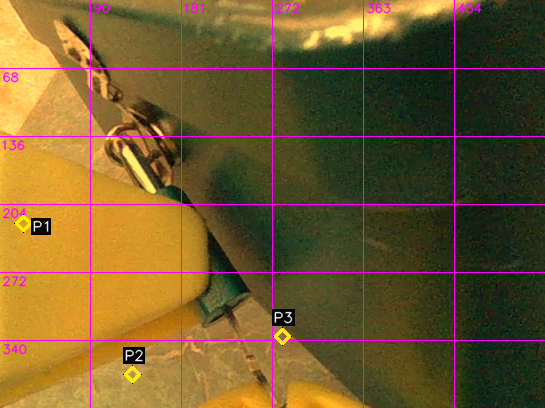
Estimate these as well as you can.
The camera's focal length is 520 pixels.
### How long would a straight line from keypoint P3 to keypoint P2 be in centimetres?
8.6 cm

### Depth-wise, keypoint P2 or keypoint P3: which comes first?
keypoint P3

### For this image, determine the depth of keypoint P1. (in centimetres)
7.3 cm

